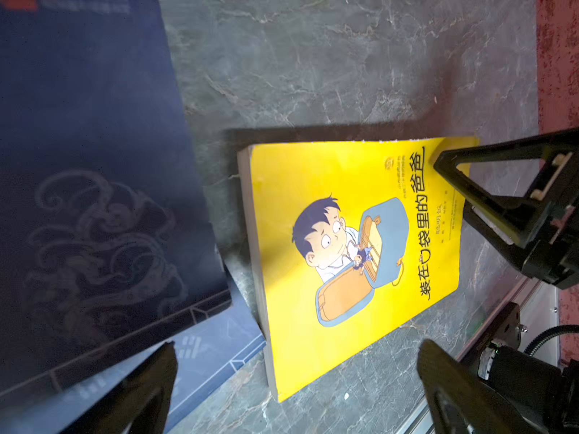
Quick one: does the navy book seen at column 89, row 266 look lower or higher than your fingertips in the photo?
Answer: Higher.
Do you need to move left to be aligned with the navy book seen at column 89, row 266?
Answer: Yes
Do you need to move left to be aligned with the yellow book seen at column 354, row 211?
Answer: No
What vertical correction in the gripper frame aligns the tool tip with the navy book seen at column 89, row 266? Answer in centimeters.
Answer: 3.0 centimeters up.
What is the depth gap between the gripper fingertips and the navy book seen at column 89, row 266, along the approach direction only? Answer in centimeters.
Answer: 1.5 centimeters forward.
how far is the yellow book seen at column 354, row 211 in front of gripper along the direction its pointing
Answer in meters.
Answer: Approx. 0.085 meters.
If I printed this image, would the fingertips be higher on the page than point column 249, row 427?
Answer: Yes.
